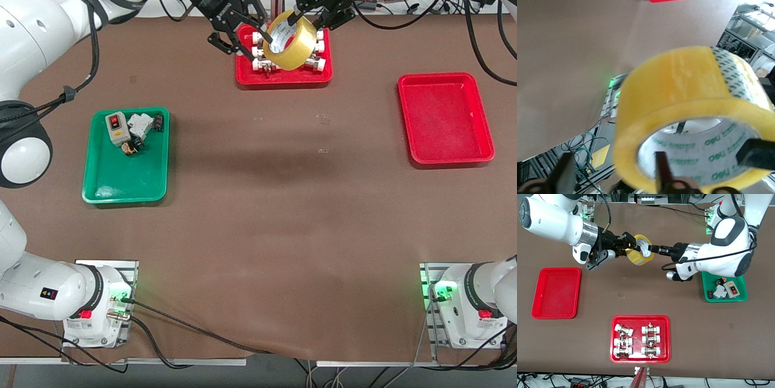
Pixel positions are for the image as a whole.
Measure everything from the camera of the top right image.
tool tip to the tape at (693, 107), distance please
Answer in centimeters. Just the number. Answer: 7.1
